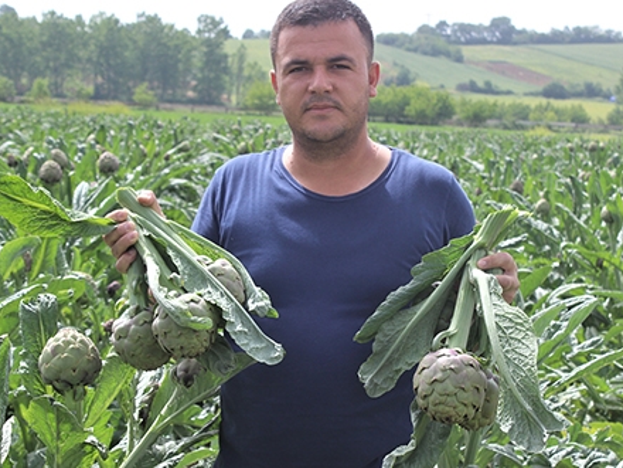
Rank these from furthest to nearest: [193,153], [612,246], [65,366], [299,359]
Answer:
[193,153], [612,246], [299,359], [65,366]

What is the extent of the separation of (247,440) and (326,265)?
492mm

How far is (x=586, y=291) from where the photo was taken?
324 centimetres

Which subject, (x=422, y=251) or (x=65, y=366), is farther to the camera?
(x=422, y=251)

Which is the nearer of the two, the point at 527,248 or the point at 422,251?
the point at 422,251

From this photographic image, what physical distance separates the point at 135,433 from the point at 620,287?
2.77 metres

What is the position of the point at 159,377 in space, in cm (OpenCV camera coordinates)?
(-38, 36, 204)

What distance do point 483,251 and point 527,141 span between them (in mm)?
19179

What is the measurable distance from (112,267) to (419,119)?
1996 inches

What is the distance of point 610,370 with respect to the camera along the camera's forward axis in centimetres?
333

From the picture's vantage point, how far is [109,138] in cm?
909

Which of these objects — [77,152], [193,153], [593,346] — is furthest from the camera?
[193,153]

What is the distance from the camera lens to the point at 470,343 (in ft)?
4.28

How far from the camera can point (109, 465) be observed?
1.72 meters

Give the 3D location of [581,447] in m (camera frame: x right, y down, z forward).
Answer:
(0.72, 0.57, 2.19)

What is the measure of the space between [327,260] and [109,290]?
54.5 inches

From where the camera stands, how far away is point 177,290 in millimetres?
1329

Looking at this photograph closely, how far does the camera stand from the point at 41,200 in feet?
4.54

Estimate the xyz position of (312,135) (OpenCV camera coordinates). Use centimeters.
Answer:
(0, -25, 207)

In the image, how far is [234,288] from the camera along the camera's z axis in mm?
1354

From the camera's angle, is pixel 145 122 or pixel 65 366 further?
pixel 145 122

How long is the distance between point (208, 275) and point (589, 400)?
2.53 meters

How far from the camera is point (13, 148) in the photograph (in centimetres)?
825
